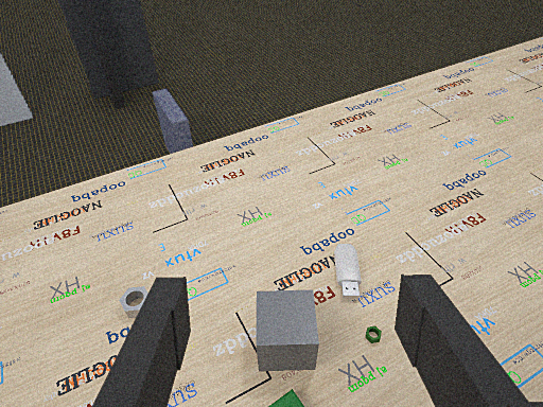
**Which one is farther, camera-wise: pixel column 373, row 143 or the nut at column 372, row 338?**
pixel column 373, row 143

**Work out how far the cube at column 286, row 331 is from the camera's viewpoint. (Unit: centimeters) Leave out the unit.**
23.7

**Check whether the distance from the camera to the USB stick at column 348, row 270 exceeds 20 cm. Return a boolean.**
true

